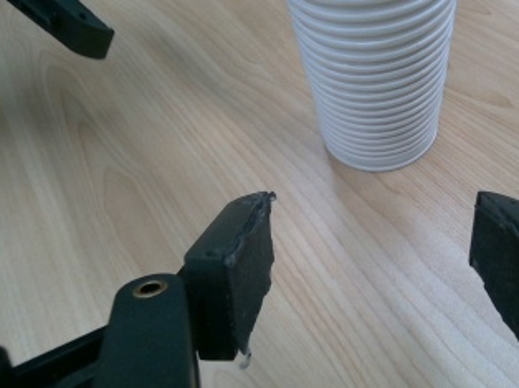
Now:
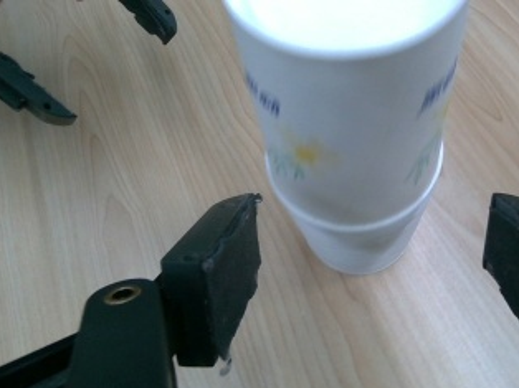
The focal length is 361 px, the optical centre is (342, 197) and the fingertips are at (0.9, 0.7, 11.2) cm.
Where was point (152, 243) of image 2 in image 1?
[162, 200]
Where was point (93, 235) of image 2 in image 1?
[93, 210]
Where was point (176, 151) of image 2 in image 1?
[171, 114]
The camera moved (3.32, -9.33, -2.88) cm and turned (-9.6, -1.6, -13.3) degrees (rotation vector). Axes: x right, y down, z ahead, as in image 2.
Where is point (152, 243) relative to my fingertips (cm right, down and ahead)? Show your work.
In image 1: (162, 200)
Lens distortion: small
With the camera's turn undone = (162, 200) rotated by (9.6, 1.6, 13.3) degrees = (182, 99)
Parallax in y = 99 − 243 = -144 px
Pixels from centre = 99 − 197 = -98 px
Depth = (focal length × move down − pixels from centre × move ahead) ÷ parallax = (361 × (-9.33) − (-98) × (-2.88)) ÷ (-144) = (-3368.13 − 282.24) ÷ (-144) = -3650.37 ÷ (-144) = 25.3 cm
Right of the camera = (x − centre x) × depth ÷ focal length = (152 − 342) × 25.3 ÷ 361 = -13.3 cm
Down from the camera = (y − centre y) × depth ÷ focal length = (243 − 197) × 25.3 ÷ 361 = 3.2 cm
Offset = (right, down, depth) − fingertips = (-13.3, 3.2, 25.3) − (0.9, 0.7, 11.2) = (-14.2, 2.5, 14.1) cm
Would closing now pinch that exact spot? no
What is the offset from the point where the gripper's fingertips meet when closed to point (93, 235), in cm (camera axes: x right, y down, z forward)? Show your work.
In image 1: (93, 210)
Lens distortion: small
With the camera's turn undone = (93, 210) rotated by (9.6, 1.6, 13.3) degrees = (113, 93)
Parallax in y = 93 − 235 = -142 px
Pixels from centre = 93 − 197 = -104 px
Depth = (focal length × move down − pixels from centre × move ahead) ÷ parallax = (361 × (-9.33) − (-104) × (-2.88)) ÷ (-142) = (-3368.13 − 299.52) ÷ (-142) = -3667.65 ÷ (-142) = 25.8 cm
Right of the camera ≈ -18.0 cm
Down from the camera ≈ 2.7 cm
Offset = (right, down, depth) − fingertips = (-18.0, 2.7, 25.8) − (0.9, 0.7, 11.2) = (-18.9, 2.0, 14.6) cm
Would closing now pinch that exact spot? no
